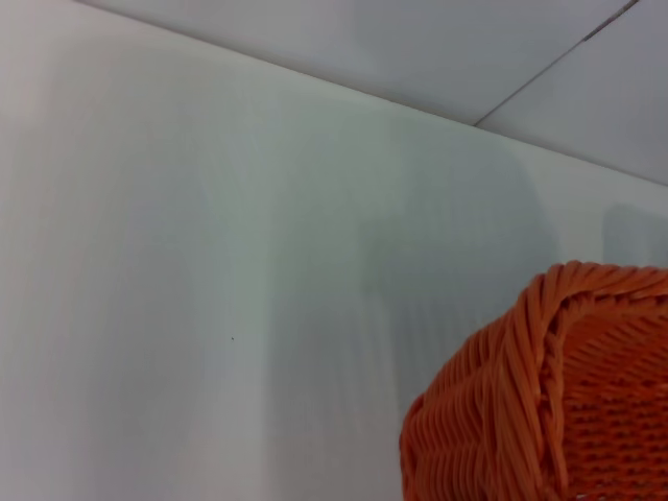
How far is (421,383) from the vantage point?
0.380 meters

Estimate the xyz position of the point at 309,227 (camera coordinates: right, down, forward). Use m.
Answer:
(-0.010, -0.016, 0.378)

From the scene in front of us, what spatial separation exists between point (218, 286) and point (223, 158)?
77 millimetres

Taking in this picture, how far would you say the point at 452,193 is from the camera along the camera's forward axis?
1.456 ft

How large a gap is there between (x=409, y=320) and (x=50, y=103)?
23.3 centimetres

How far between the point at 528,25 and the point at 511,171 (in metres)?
0.122

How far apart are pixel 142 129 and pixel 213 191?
5.0 cm

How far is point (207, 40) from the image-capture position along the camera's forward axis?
1.277ft

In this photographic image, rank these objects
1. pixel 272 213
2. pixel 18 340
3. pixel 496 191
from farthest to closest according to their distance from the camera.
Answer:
pixel 496 191, pixel 272 213, pixel 18 340

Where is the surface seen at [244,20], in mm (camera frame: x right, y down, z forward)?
(-49, -139, 380)

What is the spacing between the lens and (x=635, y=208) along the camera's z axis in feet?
1.780

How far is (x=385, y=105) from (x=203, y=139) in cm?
14.0

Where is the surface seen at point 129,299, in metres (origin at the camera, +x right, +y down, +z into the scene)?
(-0.097, 0.022, 0.314)

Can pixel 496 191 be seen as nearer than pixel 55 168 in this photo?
No

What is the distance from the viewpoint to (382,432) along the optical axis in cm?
35.6

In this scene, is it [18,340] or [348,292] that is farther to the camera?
[348,292]

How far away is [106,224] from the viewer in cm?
32.0

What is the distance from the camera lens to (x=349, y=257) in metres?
0.384

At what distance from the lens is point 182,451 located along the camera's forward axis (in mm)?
302

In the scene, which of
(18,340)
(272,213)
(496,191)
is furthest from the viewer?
(496,191)

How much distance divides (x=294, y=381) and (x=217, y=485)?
66 mm

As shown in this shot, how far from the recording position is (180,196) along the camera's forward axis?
1.128 feet
